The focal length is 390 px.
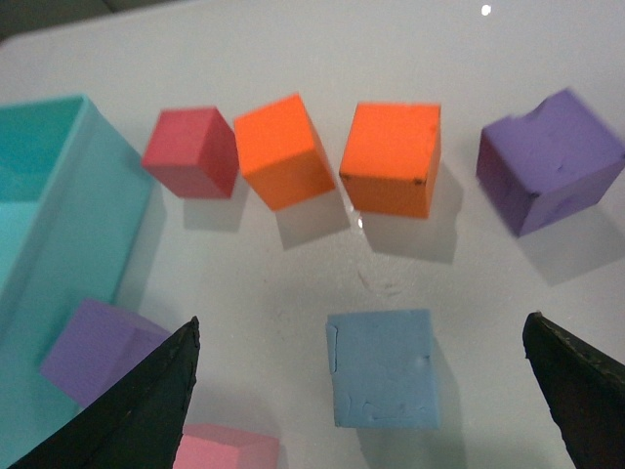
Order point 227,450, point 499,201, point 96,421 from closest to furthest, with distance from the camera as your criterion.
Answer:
point 96,421
point 227,450
point 499,201

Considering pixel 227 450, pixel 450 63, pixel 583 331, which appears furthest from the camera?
pixel 450 63

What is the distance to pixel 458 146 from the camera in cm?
31.9

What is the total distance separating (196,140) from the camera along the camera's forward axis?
328 mm

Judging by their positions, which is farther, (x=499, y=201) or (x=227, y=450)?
(x=499, y=201)

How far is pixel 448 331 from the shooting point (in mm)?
268

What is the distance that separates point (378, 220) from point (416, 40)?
0.633 ft

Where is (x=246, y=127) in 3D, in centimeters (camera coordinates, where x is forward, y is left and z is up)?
(31.0, 5.3, 8.9)

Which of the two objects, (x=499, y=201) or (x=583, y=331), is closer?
(x=583, y=331)

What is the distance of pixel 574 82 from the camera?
1.009 feet

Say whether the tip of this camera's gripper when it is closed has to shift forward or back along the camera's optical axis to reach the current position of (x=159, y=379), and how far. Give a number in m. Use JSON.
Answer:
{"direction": "back", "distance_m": 0.022}

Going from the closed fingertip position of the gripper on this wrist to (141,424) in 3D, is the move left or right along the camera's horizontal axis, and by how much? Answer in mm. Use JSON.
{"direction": "left", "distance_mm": 40}

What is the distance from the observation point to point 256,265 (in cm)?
33.6

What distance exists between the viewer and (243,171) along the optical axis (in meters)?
0.293

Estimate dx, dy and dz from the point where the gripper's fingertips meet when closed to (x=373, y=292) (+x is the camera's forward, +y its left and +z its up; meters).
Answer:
(0.194, -0.038, -0.018)

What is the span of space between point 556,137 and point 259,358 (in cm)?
25.2

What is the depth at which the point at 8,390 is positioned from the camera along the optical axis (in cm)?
25.9

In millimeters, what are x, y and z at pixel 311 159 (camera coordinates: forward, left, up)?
(293, 2, 60)

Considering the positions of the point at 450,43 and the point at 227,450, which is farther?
the point at 450,43

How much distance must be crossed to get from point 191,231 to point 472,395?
0.898ft

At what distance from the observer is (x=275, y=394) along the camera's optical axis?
28.6cm

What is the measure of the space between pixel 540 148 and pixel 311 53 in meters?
0.272

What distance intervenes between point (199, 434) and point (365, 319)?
0.415 ft

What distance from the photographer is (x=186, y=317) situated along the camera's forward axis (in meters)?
0.337

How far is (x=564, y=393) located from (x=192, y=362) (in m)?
0.086

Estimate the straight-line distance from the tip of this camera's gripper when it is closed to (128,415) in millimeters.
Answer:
52

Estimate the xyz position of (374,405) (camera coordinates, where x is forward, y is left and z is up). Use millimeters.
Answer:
(203, -32, -87)
